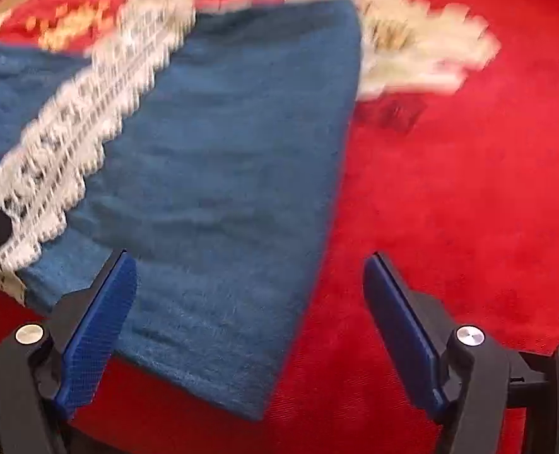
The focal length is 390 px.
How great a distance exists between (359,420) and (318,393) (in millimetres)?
17

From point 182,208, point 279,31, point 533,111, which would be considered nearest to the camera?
point 182,208

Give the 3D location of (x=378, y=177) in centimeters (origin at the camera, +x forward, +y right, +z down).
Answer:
(16.2, 4.3, -2.0)

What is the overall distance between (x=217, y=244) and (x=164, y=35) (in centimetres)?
15.4

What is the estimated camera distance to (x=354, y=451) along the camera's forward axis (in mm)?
110

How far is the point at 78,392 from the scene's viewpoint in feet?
0.224

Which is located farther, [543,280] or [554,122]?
[554,122]

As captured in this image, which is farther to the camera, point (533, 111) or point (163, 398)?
point (533, 111)

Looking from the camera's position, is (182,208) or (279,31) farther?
(279,31)

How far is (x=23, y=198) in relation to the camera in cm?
15.3

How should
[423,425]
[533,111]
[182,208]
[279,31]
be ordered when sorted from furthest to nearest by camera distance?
[279,31]
[533,111]
[182,208]
[423,425]

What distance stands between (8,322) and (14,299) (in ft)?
0.053

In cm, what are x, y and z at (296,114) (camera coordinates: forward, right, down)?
(17.7, 0.9, -5.3)

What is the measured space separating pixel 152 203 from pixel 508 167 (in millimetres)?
161

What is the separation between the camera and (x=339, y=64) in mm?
185

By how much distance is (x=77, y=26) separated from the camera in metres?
0.340

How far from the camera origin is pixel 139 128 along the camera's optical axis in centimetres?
17.6

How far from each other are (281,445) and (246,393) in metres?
0.027

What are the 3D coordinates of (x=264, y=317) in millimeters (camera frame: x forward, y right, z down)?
(127, -5, 30)

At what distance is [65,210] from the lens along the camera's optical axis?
0.153 meters

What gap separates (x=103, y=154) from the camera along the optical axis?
167mm

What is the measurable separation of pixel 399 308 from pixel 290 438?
6.1 cm

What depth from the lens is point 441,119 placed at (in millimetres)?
180
